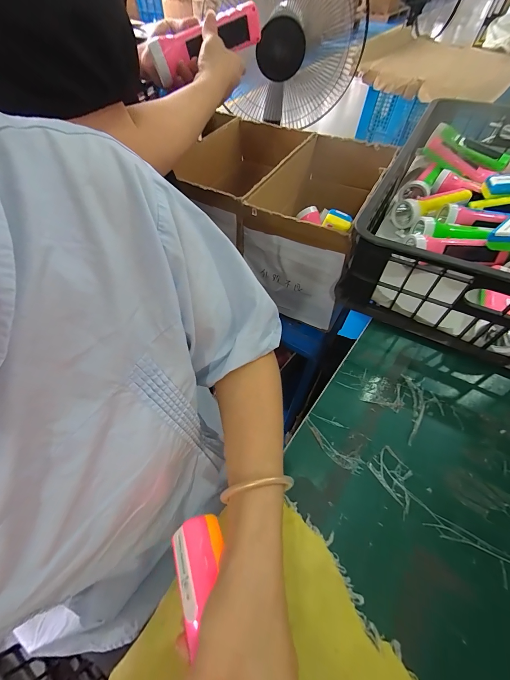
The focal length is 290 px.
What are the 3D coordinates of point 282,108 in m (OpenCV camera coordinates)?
(0.079, -0.721, 0.857)

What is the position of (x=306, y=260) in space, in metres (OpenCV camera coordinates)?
(0.092, -0.152, 0.539)

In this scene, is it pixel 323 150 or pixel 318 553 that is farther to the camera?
pixel 323 150

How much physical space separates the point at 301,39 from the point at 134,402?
926 mm

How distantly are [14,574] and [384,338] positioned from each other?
0.47 m

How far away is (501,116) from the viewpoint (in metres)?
0.62

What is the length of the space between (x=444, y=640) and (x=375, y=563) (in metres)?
0.07

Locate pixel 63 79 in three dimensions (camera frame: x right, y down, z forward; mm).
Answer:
(-132, -179, 178)

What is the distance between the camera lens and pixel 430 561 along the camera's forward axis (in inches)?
11.79

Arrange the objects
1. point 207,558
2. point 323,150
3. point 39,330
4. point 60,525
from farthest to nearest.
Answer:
point 323,150
point 207,558
point 60,525
point 39,330

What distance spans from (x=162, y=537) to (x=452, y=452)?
352 mm

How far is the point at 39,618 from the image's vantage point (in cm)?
33.5

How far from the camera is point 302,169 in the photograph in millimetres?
692

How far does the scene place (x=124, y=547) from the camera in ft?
0.90

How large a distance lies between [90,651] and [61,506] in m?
0.30

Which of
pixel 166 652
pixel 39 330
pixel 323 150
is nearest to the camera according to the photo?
pixel 39 330

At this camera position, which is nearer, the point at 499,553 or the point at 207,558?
the point at 207,558

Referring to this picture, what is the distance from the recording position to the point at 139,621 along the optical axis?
338mm

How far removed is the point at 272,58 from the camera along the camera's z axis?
0.71 m

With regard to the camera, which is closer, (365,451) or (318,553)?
(318,553)

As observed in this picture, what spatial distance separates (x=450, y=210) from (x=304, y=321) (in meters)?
0.34

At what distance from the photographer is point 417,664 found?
0.848ft

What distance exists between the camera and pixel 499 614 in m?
0.28
